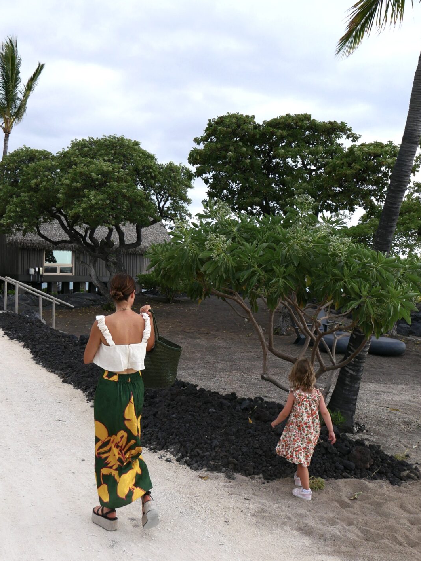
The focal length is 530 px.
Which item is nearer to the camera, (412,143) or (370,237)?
(412,143)

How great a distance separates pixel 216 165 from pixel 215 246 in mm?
13105

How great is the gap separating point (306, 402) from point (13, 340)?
24.5ft

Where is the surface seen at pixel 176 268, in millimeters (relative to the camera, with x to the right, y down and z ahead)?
(-358, -125, 5554)

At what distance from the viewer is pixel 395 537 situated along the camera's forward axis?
3.85m

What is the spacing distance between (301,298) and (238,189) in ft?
41.1

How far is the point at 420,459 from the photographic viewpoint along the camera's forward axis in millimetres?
5824

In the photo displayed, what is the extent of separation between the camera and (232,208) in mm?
17450

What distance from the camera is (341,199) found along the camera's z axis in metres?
15.8

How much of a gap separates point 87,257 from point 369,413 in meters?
21.0

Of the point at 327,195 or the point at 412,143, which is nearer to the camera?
the point at 412,143

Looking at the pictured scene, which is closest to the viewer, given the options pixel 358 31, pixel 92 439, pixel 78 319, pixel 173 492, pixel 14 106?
pixel 173 492

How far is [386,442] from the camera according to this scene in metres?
6.41

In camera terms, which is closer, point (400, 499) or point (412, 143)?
point (400, 499)

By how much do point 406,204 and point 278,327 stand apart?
6.39m

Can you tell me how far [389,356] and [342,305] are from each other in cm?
934

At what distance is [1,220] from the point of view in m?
19.5

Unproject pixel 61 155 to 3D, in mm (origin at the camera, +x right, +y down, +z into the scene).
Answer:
(-5365, -4511, 19016)

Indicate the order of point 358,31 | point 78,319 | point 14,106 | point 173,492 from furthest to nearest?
point 14,106, point 78,319, point 358,31, point 173,492

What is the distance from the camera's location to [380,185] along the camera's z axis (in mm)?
15867

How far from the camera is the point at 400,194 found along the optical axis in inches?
241

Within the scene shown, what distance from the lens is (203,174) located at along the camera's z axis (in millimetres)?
18316

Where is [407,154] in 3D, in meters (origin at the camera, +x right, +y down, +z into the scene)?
(2.29, -1.47, 6.06)
